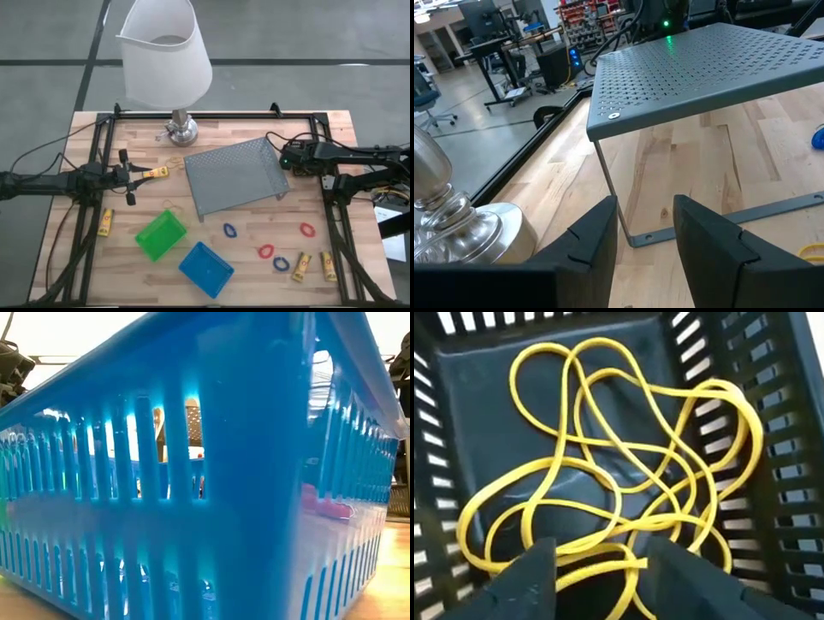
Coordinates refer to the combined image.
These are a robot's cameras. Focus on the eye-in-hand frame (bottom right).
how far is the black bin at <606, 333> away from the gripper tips Approximately 86 mm
